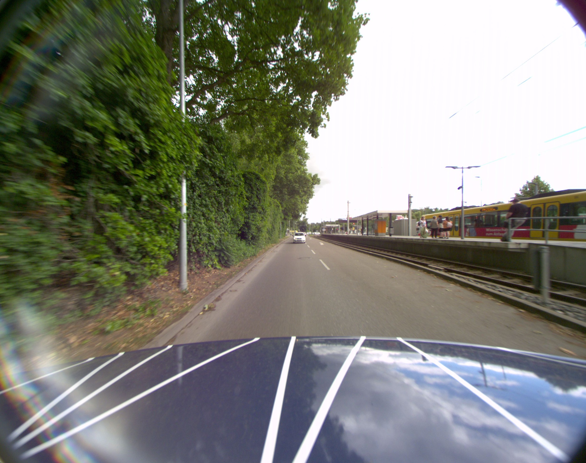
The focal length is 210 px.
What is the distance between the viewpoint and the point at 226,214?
26.2ft

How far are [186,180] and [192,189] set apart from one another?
890 mm

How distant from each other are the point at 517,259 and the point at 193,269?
11.5 meters

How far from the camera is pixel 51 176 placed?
7.39ft

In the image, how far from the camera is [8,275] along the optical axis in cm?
201

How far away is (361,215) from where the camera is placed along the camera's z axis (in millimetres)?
26489

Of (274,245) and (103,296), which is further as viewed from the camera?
(274,245)

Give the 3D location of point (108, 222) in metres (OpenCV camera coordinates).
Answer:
(-2.85, -0.18, 3.15)

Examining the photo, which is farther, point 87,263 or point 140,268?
point 140,268

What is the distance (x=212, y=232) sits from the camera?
21.3 feet

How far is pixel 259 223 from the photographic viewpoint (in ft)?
41.9

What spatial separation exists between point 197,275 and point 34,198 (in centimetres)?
393

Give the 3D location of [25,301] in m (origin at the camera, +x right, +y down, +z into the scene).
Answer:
(-2.69, 0.68, 2.05)

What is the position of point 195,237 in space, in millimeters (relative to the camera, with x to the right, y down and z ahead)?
(-2736, 91, 5691)

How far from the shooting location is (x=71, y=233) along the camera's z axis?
8.92 feet

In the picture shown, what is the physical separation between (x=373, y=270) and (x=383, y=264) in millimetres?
1734

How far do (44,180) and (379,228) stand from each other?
24453mm

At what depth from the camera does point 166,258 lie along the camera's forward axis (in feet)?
13.9

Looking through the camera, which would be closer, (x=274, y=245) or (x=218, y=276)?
(x=218, y=276)

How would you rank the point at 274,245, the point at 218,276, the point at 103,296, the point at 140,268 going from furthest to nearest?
1. the point at 274,245
2. the point at 218,276
3. the point at 140,268
4. the point at 103,296

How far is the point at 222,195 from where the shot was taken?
7.01m

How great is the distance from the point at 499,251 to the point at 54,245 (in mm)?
11776

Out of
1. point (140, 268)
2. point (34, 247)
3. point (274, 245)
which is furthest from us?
point (274, 245)
